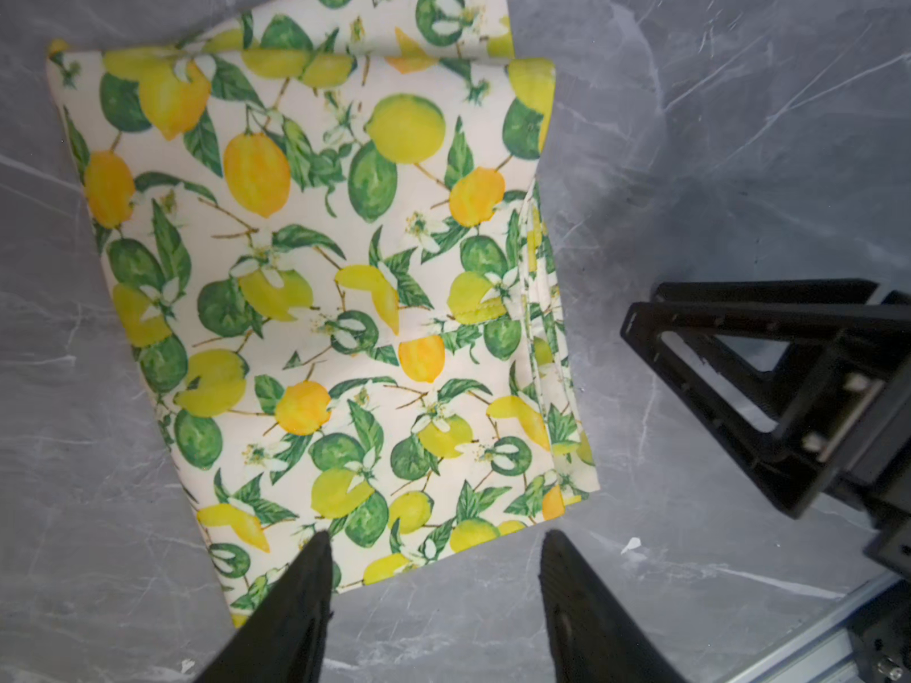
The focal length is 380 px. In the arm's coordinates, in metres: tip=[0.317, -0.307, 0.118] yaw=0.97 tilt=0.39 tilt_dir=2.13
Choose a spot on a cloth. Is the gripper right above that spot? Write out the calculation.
Cloth: pixel (307, 155)
Where the gripper would land: (406, 430)
Error right in the image ≈ -0.034 m
Error up in the image ≈ 0.103 m
Image right, in the arm's axes = (cos(yaw), sin(yaw)) = (cos(0.97), sin(0.97)) = (0.565, 0.825)
Image up, in the arm's axes = (-sin(yaw), cos(yaw)) = (-0.825, 0.565)
Move = error right * image right + error up * image up = -0.034 * (0.565, 0.825) + 0.103 * (-0.825, 0.565) = (-0.104, 0.030) m
Target = tip + move = (0.317, -0.307) + (-0.104, 0.030) = (0.213, -0.277) m
Distance to move = sqrt((-0.104)^2 + 0.030^2) = 0.108 m
Lined up (within 0.02 m)? 0.108 >= 0.02, so no
